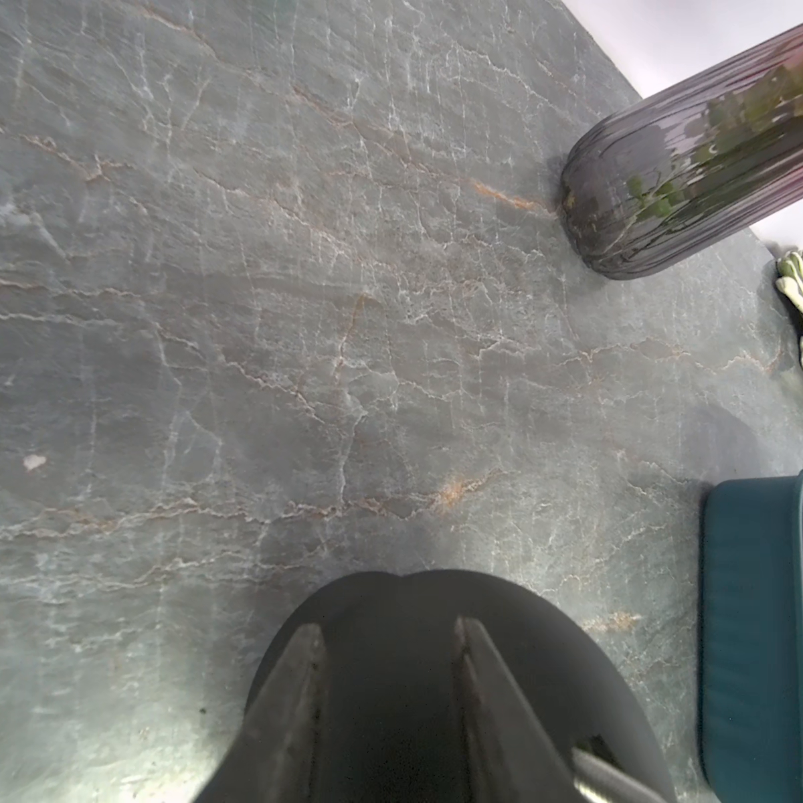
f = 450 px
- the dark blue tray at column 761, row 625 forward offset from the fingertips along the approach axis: 14.6 cm
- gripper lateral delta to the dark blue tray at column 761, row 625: Right by 25.9 cm
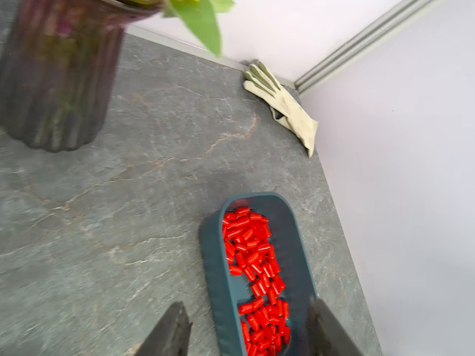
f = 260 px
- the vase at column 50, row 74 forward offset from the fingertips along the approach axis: 16.3 cm
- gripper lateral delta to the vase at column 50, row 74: Left by 16.0 cm
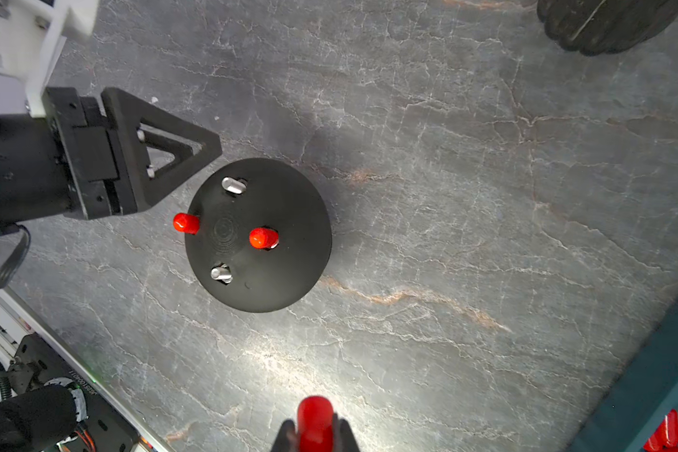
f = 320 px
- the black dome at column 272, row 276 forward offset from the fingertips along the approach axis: 13.4 cm
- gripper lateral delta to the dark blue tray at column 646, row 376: Right by 23.6 cm
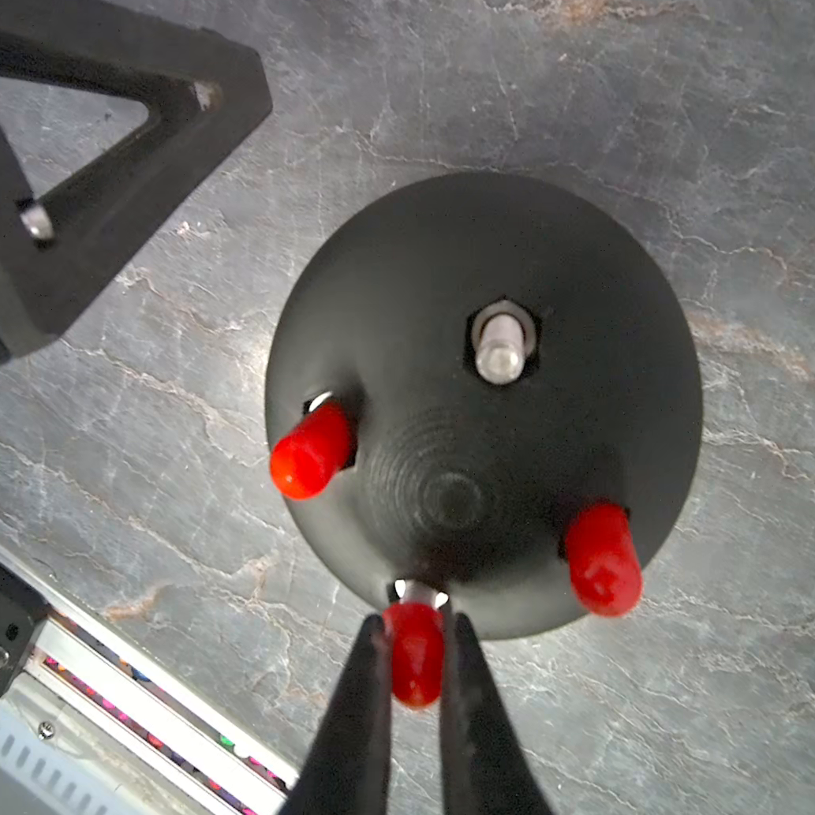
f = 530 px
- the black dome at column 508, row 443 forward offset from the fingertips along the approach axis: 2.0 cm
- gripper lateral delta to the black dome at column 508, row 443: Right by 1.8 cm
